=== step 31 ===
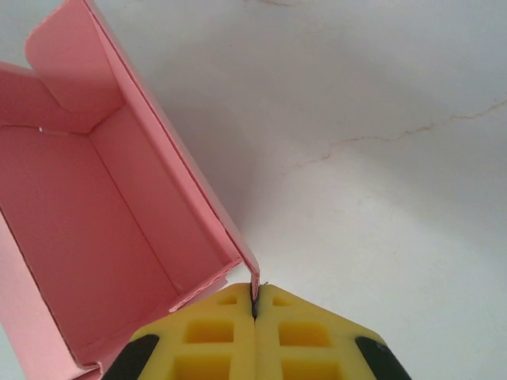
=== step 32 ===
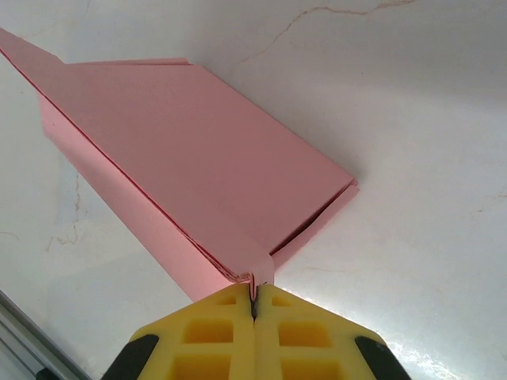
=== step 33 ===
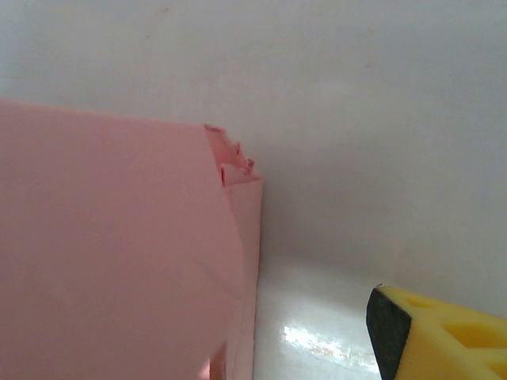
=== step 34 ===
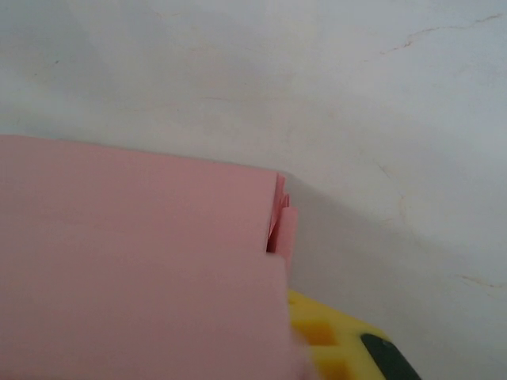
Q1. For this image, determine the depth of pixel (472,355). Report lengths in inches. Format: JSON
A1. {"answer_in": 5.1}

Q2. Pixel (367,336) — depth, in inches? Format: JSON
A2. {"answer_in": 2.5}

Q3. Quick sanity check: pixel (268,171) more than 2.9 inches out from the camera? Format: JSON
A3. {"answer": true}

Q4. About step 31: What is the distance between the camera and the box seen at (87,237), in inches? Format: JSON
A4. {"answer_in": 6.4}

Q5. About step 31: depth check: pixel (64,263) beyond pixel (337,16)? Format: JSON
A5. {"answer": false}

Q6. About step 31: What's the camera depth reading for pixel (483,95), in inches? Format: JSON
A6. {"answer_in": 7.4}

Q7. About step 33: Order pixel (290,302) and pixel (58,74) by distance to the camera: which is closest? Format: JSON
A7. {"answer": "pixel (290,302)"}

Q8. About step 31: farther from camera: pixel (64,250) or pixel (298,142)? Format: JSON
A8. {"answer": "pixel (298,142)"}

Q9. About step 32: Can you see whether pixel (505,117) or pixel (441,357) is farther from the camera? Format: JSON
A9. {"answer": "pixel (441,357)"}

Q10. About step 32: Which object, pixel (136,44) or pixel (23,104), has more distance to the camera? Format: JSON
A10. {"answer": "pixel (23,104)"}

